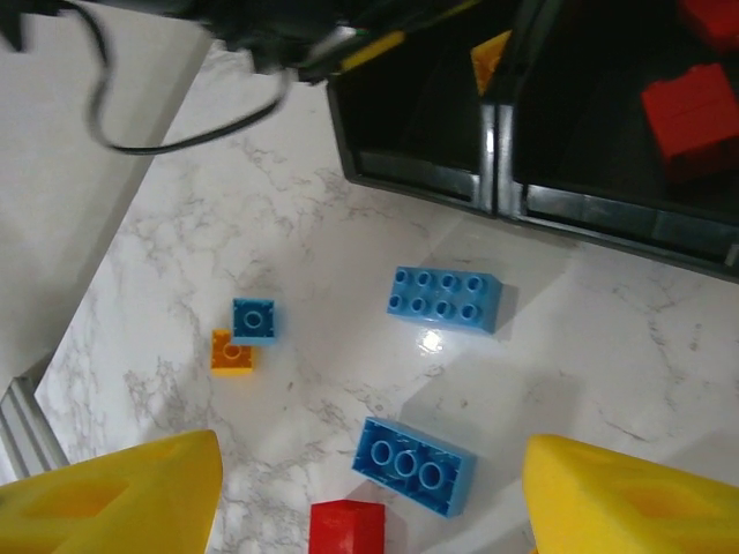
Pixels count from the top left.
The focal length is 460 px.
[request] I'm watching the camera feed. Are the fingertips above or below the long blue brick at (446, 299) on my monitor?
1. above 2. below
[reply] 2
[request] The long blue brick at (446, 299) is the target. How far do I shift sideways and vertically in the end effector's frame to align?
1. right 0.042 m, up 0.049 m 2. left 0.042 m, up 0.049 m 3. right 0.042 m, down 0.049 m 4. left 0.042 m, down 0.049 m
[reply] 3
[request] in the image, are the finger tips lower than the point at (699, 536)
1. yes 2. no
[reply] 2
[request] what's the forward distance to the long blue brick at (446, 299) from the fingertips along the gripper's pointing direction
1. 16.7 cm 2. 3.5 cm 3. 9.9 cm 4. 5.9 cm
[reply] 1
